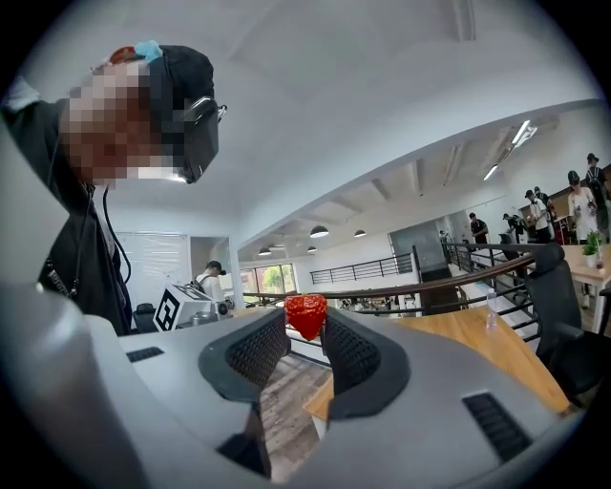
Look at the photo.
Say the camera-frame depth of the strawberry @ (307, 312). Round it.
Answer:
It's about 0.1 m away.
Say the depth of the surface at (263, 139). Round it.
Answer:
It's about 2.1 m away.
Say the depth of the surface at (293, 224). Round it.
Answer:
It's about 5.7 m away.
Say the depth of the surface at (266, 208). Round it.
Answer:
It's about 2.2 m away.
